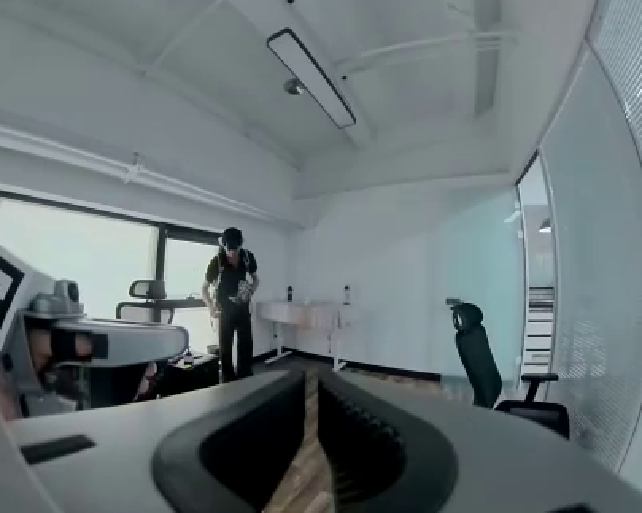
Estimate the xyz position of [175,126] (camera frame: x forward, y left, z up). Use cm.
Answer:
(207.1, 149.6, 135.1)

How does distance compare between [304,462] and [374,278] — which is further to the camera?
[374,278]

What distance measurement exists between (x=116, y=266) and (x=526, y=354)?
4592 mm

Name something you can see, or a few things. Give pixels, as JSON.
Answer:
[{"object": "person", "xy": [232, 304]}]

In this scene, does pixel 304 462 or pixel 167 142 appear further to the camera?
pixel 167 142

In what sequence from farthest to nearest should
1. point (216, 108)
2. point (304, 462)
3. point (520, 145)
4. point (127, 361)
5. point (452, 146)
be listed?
point (452, 146), point (216, 108), point (520, 145), point (304, 462), point (127, 361)

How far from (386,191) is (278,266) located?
1.942m

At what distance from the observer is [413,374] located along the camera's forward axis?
2.747 metres

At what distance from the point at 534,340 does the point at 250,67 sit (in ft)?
14.282

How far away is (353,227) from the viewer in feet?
10.874

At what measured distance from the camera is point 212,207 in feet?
8.766

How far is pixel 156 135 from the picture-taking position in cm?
190.1

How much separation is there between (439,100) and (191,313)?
162.33 inches

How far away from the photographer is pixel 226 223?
286.7cm

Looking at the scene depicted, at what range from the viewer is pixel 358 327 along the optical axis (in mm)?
3165

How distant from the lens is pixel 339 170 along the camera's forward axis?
3.535m

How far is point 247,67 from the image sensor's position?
204.1cm

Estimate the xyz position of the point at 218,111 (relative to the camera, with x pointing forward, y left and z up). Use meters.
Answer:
(2.468, 1.212, 1.723)
